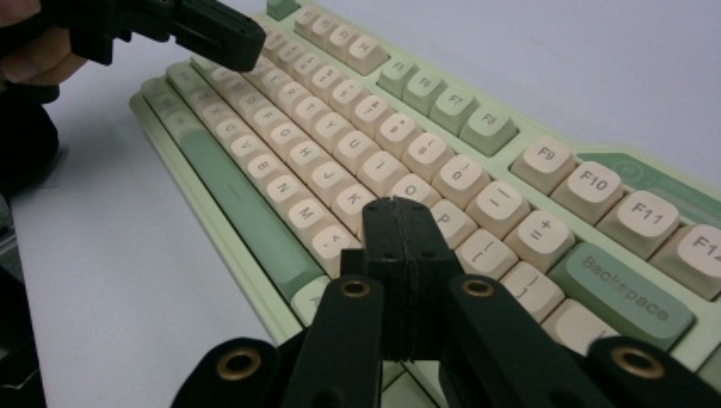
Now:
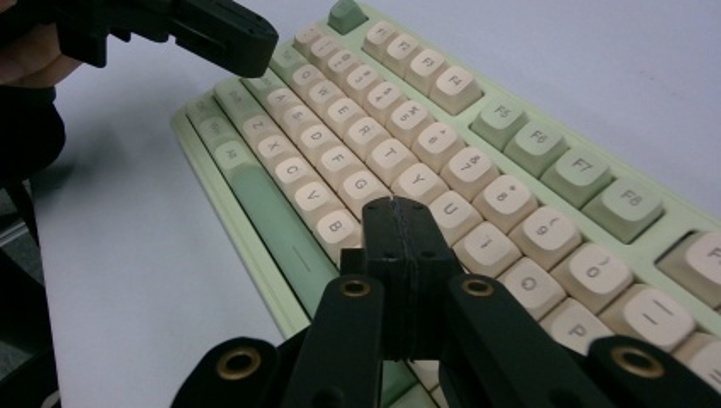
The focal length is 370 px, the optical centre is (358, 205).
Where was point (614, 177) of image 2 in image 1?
[517, 128]
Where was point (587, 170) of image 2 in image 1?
[493, 123]
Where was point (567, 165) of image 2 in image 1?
[477, 120]
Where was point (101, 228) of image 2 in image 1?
[82, 216]
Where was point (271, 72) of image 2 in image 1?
hidden
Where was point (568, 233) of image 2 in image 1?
[475, 173]
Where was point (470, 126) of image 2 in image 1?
[403, 99]
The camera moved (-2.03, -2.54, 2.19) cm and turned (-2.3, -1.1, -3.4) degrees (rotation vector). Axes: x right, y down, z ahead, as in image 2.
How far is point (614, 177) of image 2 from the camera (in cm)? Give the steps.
In image 1: (517, 128)
Lens distortion: small
Without the rotation = (517, 128) rotated by (2.3, 1.1, 3.4) degrees = (532, 122)
Disparity in x = 532 - 614 = -82 px
Pixels from centre = 532 - 358 = 174 px
Depth = (focal length · move right - pixels from centre · move ahead) / disparity = (370 · (-2.03) - 174 · 2.19) / (-82) = (-751.1 - 381.06) / (-82) = -1132.16 / (-82) = 13.8 cm
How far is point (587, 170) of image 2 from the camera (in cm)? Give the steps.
In image 1: (493, 123)
Lens distortion: small
Without the rotation = (493, 123) rotated by (2.3, 1.1, 3.4) degrees = (508, 115)
Disparity in x = 508 - 587 = -79 px
Pixels from centre = 508 - 358 = 150 px
Depth = (focal length · move right - pixels from centre · move ahead) / disparity = (370 · (-2.03) - 150 · 2.19) / (-79) = (-751.1 - 328.5) / (-79) = -1079.6 / (-79) = 13.7 cm
